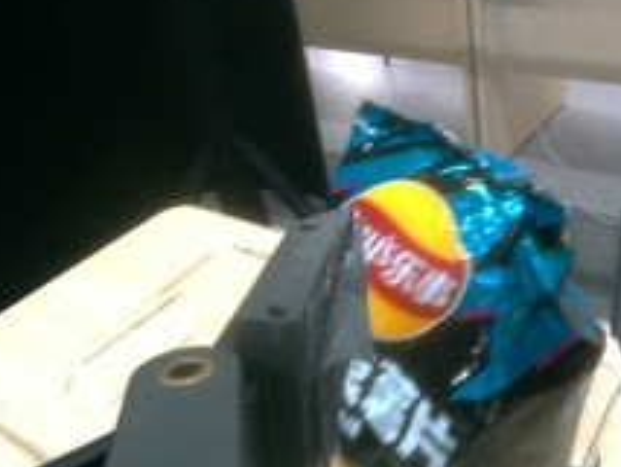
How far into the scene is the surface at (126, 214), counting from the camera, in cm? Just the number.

154.2

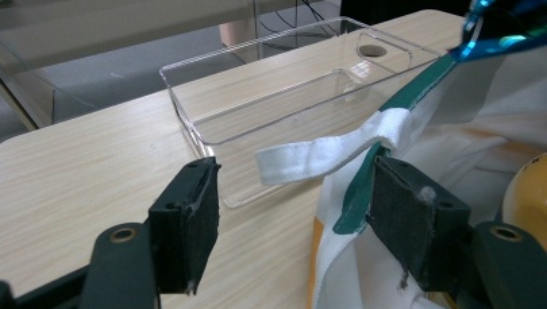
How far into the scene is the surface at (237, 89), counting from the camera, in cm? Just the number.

42.3

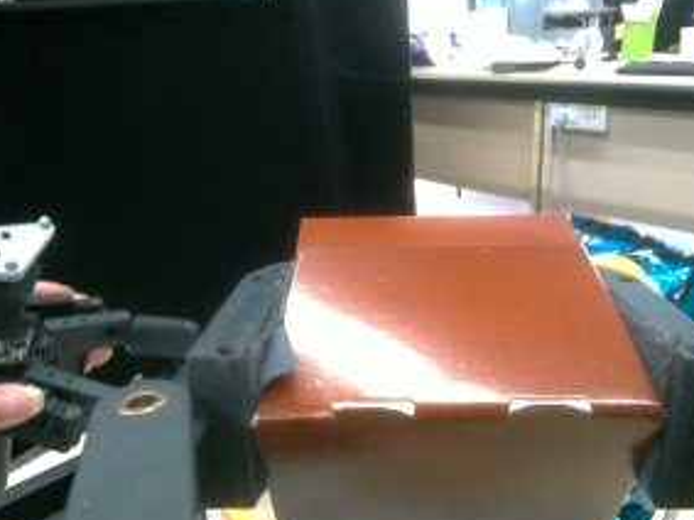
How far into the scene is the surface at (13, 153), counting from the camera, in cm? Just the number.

111.7

